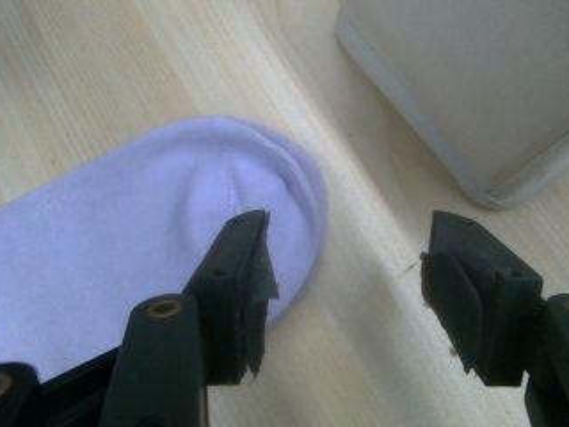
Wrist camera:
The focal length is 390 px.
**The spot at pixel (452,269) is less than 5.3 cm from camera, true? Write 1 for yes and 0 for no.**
0

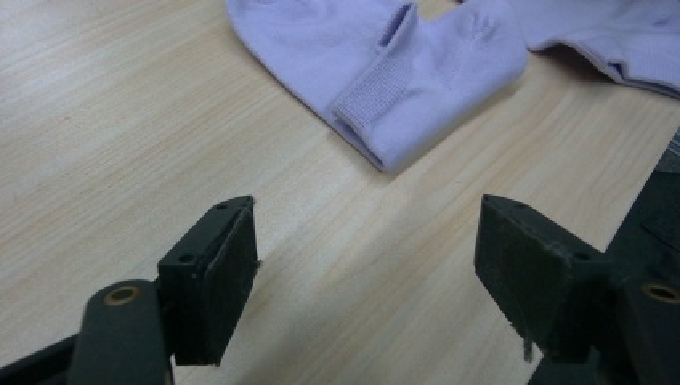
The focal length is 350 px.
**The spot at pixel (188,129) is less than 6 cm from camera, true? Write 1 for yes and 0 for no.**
0

